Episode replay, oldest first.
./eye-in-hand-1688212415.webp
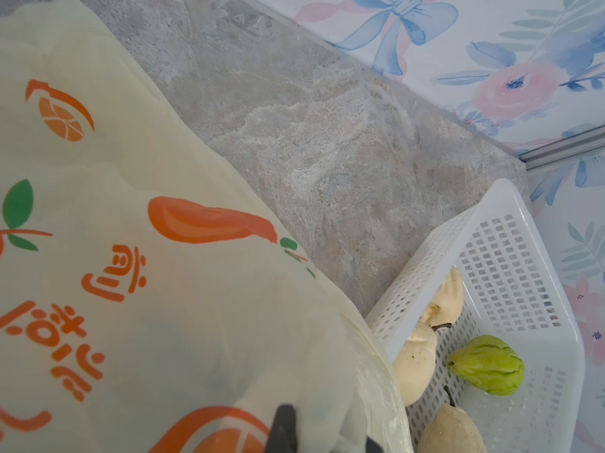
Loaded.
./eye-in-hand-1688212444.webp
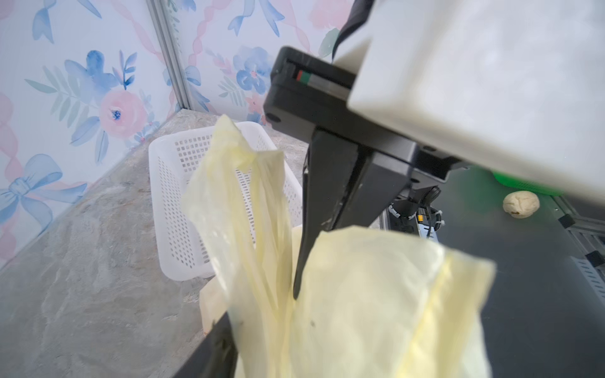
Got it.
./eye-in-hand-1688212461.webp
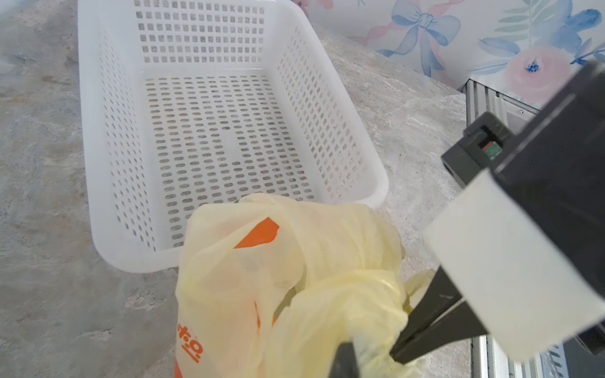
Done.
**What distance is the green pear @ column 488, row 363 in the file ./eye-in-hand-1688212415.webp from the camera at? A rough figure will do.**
425 millimetres.

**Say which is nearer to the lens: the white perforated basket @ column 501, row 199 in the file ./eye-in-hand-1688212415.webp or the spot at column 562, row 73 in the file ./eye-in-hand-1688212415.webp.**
The white perforated basket @ column 501, row 199 in the file ./eye-in-hand-1688212415.webp.

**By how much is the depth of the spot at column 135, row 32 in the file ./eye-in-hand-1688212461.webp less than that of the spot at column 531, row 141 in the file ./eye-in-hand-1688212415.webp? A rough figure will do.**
228 millimetres.

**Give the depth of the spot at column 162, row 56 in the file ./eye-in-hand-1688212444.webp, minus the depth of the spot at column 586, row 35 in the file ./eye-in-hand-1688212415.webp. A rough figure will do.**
216 millimetres.

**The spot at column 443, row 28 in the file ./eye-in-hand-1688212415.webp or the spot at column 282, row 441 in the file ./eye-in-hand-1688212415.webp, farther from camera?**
The spot at column 443, row 28 in the file ./eye-in-hand-1688212415.webp.

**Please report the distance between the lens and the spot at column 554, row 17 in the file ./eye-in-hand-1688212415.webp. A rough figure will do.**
410 millimetres.

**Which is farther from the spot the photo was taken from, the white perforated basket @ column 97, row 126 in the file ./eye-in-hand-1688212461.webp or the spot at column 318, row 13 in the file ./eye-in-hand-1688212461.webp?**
The spot at column 318, row 13 in the file ./eye-in-hand-1688212461.webp.

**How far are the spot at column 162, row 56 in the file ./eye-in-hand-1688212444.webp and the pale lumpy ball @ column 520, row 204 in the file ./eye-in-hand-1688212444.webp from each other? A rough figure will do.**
1078 millimetres.

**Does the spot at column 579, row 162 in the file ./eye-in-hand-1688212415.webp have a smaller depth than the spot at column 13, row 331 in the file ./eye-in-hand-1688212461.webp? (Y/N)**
N.

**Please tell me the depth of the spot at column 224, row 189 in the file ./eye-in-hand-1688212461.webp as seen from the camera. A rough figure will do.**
420 millimetres.

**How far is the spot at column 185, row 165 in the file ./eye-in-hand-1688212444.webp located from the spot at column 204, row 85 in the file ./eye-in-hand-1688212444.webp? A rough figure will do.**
340 millimetres.

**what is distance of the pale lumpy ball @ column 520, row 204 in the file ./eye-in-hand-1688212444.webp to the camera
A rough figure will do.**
539 millimetres.

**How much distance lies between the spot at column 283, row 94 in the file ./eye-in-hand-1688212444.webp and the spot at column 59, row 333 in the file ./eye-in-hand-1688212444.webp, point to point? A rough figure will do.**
502 millimetres.

